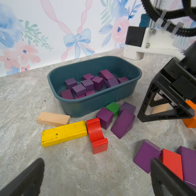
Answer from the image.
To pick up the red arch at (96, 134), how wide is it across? Roughly 0.028 meters
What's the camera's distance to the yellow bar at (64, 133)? Roughly 0.224 meters
